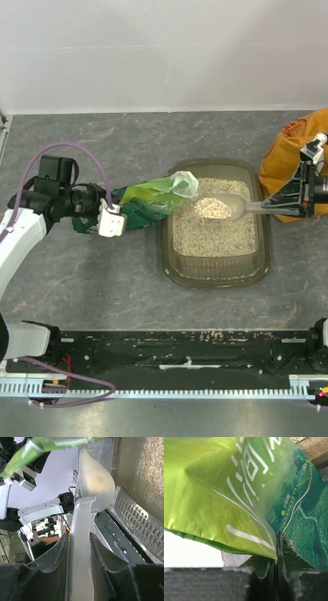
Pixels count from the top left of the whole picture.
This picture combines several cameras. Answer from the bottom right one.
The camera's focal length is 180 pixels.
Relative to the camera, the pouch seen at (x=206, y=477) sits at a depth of 0.09 m.
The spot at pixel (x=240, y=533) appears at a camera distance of 0.08 m.
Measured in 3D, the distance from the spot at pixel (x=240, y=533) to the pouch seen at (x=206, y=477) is 0.03 m.
